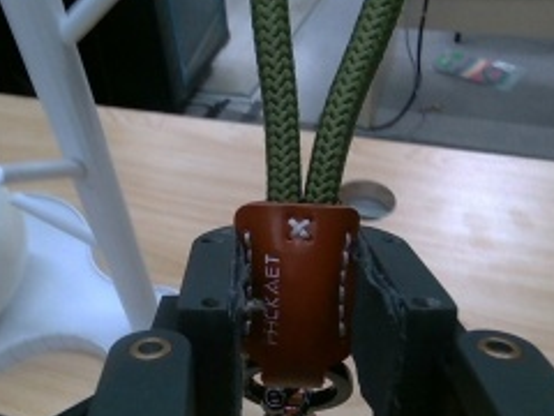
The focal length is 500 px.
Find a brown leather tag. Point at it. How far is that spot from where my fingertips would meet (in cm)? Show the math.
Where the fingertips would meet: at (295, 271), depth ≈ 11.2 cm
Brown leather tag: at (298, 236), depth ≈ 9.4 cm
Ahead = object depth - fingertip depth = 9.4 - 11.2 = -1.8 cm
Right of the fingertips ≈ -0.1 cm
Down from the fingertips ≈ -0.8 cm
Total distance = √(ahead² + right² + down²) = √((-1.8)² + (-0.1)² + (-0.8)²) = 2.0 cm
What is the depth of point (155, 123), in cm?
49.9
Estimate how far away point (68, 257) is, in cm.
35.4
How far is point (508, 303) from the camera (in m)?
0.31
